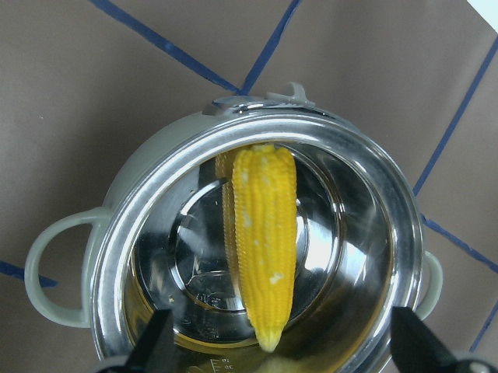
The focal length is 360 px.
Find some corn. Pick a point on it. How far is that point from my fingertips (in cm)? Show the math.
Where the fingertips would meet: pixel (279, 317), depth ≈ 16.0 cm
Corn: pixel (263, 178), depth ≈ 26.9 cm
Ahead = object depth - fingertip depth = 26.9 - 16.0 = 10.9 cm
Right of the fingertips ≈ -0.3 cm
Down from the fingertips ≈ -6.5 cm
Straight-line distance = √(ahead² + right² + down²) = √(10.9² + (-0.3)² + (-6.5)²) = 12.7 cm
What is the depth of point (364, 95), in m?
0.39
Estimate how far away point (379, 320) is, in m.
0.29
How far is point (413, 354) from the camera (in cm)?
12.4
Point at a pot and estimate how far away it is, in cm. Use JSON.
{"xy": [154, 254], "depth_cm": 30.3}
